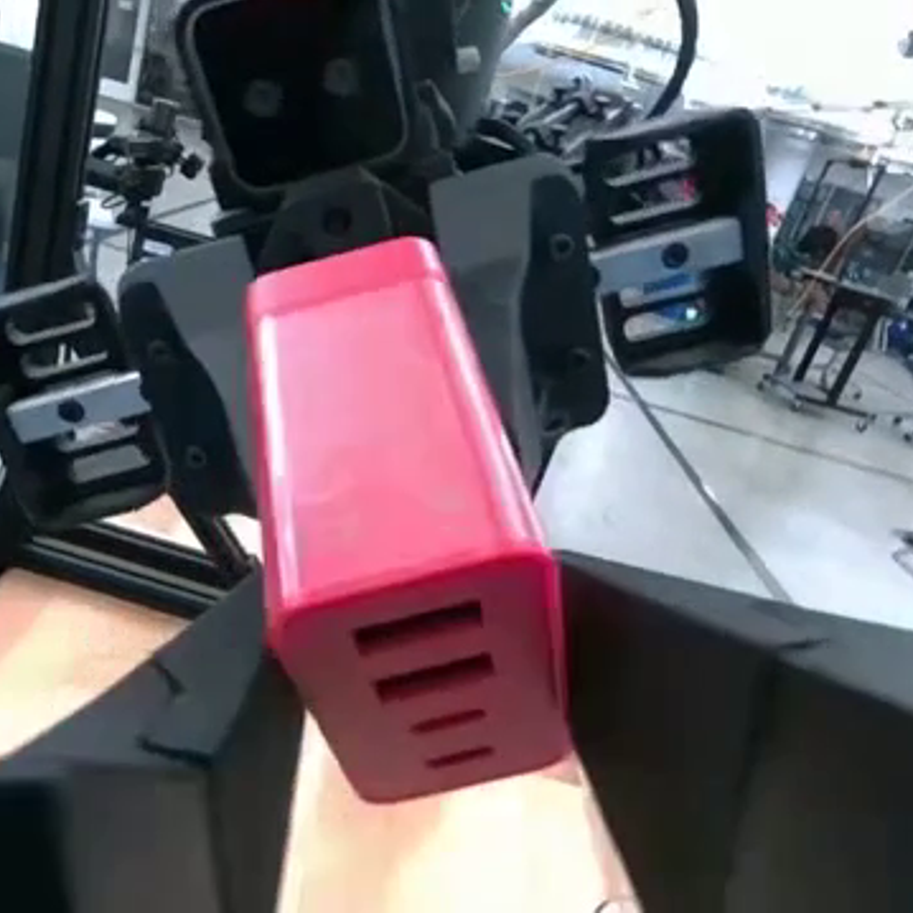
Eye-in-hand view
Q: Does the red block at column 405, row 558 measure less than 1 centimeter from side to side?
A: No
